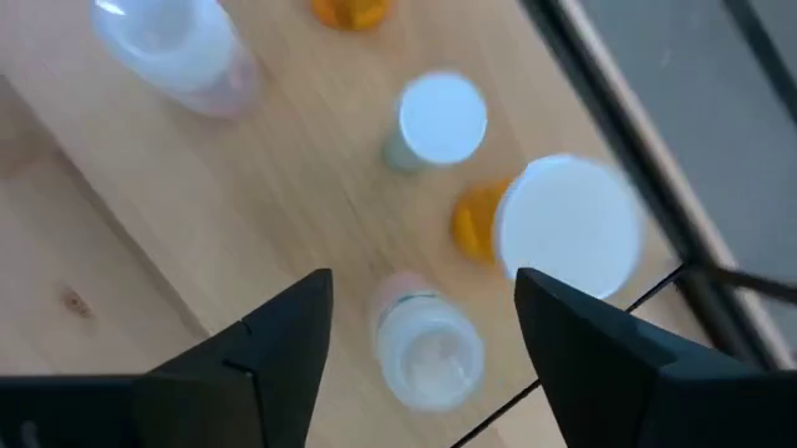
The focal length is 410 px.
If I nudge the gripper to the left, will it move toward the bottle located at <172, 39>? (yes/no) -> Yes.
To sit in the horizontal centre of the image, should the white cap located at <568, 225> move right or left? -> left
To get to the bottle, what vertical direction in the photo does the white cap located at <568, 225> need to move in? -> up
